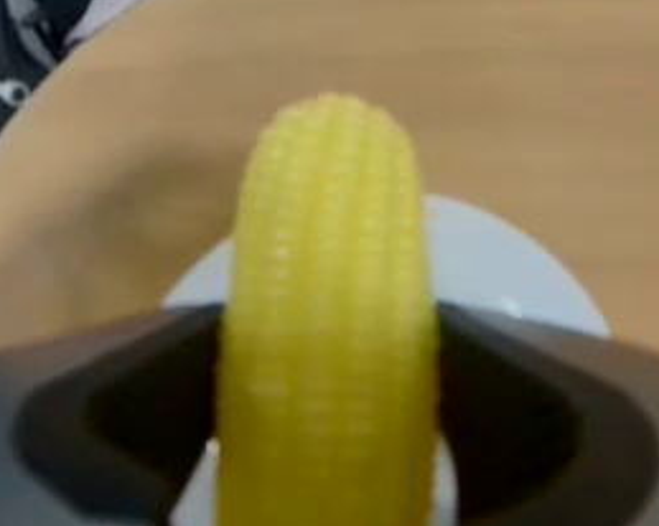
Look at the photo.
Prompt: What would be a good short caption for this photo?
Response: Corn cob held between gripper fingers

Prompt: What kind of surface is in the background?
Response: a light wooden tabletop

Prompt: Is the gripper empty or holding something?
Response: holding something

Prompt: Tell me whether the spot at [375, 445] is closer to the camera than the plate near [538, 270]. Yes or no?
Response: Yes

